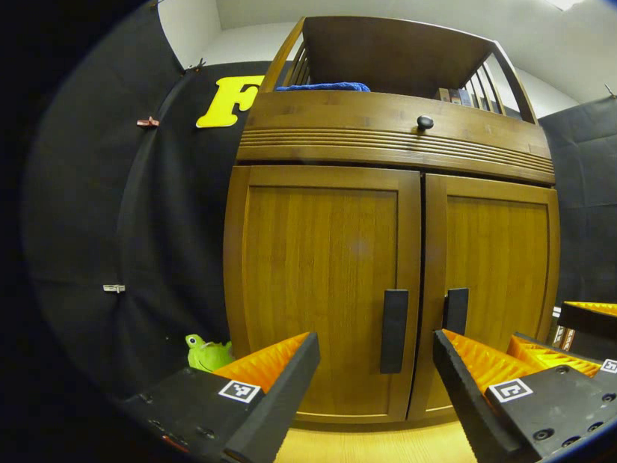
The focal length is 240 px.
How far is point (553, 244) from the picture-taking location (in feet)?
0.816

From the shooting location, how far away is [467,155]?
0.960ft

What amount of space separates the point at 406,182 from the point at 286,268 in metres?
0.212

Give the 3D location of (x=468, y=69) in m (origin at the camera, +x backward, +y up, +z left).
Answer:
(-0.485, 0.623, -0.480)

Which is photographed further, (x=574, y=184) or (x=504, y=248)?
(x=574, y=184)

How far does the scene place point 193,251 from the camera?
2.601 feet

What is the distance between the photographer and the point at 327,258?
0.314m

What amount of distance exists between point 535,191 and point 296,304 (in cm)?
44.0

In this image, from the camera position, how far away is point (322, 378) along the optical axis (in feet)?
1.006

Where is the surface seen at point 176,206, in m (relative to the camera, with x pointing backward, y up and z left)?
(-0.798, 0.094, 0.505)

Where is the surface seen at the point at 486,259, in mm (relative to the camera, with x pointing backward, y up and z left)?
(-277, -52, -256)

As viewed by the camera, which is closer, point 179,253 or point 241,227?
point 241,227

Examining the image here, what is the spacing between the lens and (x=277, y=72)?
39.8 cm

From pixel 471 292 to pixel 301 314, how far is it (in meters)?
0.249

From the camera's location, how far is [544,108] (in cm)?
105.5

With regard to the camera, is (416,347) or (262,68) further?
(262,68)

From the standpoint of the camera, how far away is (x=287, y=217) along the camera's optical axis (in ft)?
1.068

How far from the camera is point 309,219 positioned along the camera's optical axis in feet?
1.053

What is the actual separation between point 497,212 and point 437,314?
201 millimetres

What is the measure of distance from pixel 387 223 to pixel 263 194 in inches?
6.96

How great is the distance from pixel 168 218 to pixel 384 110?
0.822 m
